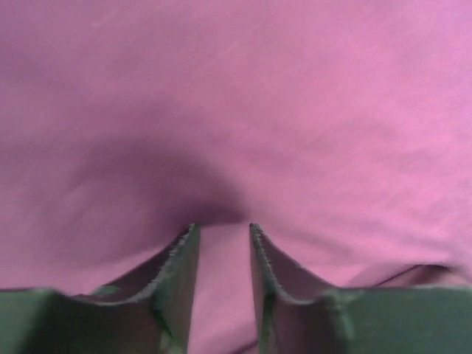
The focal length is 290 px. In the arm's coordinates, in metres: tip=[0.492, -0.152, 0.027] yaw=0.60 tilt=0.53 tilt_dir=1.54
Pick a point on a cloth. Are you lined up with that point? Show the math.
Cloth: pixel (310, 121)
Going straight down, the gripper lands at: (222, 221)
Error right in the image ~ 0.048 m
Error up in the image ~ 0.051 m
Image right, in the arm's axes = (cos(yaw), sin(yaw)) = (cos(0.60), sin(0.60)) = (0.825, 0.565)
Image up, in the arm's axes = (-sin(yaw), cos(yaw)) = (-0.565, 0.825)
Move = error right * image right + error up * image up = 0.048 * (0.825, 0.565) + 0.051 * (-0.565, 0.825) = (0.011, 0.069) m
New position = tip + move = (0.492, -0.152) + (0.011, 0.069) = (0.503, -0.083) m
Length of the move = sqrt(0.011**2 + 0.069**2) = 0.070 m
Lined up (within 0.02 m)? 0.070 >= 0.02, so no
